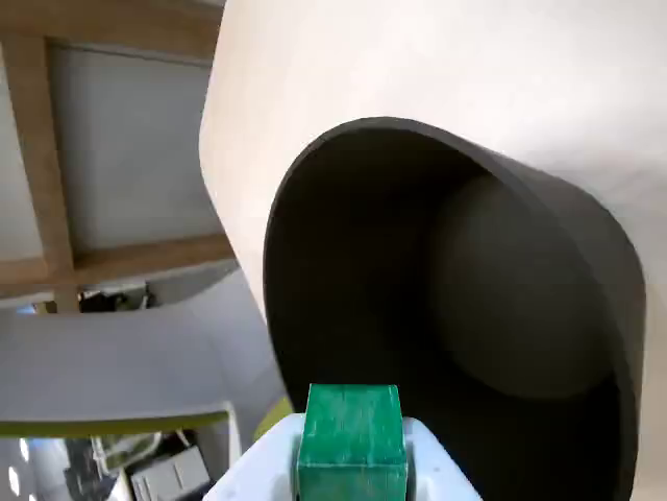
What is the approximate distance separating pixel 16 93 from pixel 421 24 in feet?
1.755

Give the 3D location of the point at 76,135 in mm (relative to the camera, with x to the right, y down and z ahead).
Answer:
(-338, -206, 540)

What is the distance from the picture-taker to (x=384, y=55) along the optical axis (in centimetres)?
16.4

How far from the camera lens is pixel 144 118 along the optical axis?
1.849 feet

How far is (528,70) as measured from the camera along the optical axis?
12.3 cm

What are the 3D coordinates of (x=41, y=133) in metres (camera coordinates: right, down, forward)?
(-0.371, -0.199, 0.510)

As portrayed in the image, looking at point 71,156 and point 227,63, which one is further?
point 71,156

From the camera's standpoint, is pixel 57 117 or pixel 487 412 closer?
pixel 487 412

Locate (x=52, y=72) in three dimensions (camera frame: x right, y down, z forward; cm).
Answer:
(-32.6, -26.1, 46.7)

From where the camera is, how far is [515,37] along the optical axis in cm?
12.4

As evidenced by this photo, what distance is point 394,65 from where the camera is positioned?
0.529 feet

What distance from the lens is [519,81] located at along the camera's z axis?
0.412ft

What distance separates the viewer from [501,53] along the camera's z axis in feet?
0.421

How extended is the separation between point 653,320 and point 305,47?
197 mm

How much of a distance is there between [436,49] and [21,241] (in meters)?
0.720

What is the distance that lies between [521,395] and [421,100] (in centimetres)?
13.3

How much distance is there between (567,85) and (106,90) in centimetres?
57.4

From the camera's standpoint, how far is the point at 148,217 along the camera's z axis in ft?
2.314

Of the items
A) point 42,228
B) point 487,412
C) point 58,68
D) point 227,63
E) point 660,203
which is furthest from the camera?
point 42,228

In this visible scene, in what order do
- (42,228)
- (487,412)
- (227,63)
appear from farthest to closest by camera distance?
(42,228) → (227,63) → (487,412)

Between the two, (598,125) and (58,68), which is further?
(58,68)

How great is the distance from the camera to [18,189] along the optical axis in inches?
21.81

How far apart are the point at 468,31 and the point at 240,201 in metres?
0.190
